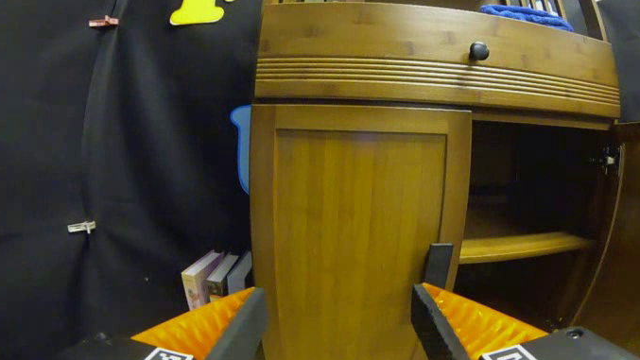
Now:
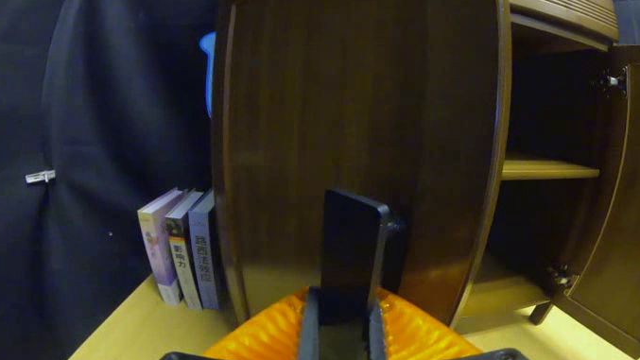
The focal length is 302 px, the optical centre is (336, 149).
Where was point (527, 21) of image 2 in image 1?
[526, 118]
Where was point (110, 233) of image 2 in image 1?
[146, 278]
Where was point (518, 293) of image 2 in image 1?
hidden
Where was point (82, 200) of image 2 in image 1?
[122, 250]
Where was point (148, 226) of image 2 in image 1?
[191, 285]
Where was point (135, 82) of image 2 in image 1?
[171, 148]
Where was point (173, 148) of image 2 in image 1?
[208, 210]
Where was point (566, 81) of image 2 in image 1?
[568, 155]
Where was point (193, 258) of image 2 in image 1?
hidden
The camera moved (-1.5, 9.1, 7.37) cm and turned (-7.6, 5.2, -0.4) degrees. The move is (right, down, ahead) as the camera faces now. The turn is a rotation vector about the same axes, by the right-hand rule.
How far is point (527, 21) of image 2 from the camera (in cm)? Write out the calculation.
In image 1: (526, 118)
Lens distortion: too large to triangulate
Depth ~ 29.9 cm
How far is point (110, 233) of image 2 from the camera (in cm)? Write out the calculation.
In image 1: (146, 278)
Lens distortion: too large to triangulate
Depth ~ 69.1 cm
